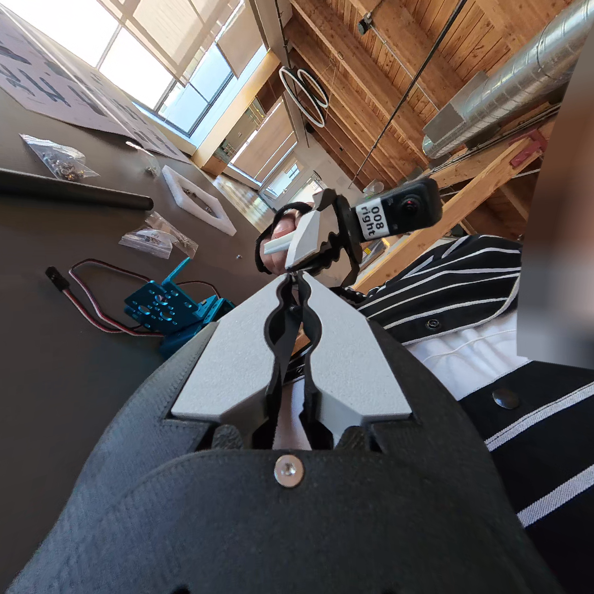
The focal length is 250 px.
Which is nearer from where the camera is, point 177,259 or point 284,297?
point 284,297

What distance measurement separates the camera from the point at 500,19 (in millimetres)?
1880

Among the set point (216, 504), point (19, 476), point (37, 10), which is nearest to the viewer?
point (216, 504)

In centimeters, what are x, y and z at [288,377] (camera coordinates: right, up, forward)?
(-1.1, -10.4, 32.1)

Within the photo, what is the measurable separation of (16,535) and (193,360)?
8.4cm

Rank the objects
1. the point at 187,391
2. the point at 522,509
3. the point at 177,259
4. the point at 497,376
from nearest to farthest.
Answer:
the point at 187,391
the point at 522,509
the point at 497,376
the point at 177,259

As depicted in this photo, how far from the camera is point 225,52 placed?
4.464 metres

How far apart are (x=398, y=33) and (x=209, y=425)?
14.287 ft

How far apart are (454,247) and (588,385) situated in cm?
26.5

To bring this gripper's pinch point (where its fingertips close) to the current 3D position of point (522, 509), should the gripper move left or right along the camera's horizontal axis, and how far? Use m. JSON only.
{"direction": "right", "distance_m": 0.133}

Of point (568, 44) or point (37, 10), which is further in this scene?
point (37, 10)

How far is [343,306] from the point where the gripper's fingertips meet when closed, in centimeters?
5.5

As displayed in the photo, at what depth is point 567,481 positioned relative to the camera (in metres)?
0.145

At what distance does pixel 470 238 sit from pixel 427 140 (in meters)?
3.658

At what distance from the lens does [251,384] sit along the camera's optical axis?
72 millimetres

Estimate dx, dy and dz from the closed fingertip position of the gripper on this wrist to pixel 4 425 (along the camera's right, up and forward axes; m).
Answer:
(-0.114, -0.065, -0.055)

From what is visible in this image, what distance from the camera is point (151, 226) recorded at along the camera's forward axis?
0.278m

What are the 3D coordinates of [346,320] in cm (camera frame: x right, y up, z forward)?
(1.9, -0.9, 9.6)

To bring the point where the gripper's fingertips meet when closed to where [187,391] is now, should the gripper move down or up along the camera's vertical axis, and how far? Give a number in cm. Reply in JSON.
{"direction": "down", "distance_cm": 4.1}

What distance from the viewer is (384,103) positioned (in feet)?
13.498

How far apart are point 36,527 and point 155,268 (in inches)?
7.49

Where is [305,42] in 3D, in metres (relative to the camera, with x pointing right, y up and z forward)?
(0.162, 5.009, 4.912)

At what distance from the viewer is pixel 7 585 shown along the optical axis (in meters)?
0.076

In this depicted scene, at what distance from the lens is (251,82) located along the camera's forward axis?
4993 millimetres

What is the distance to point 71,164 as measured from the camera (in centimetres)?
23.4

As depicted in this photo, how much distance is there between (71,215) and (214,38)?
5955mm
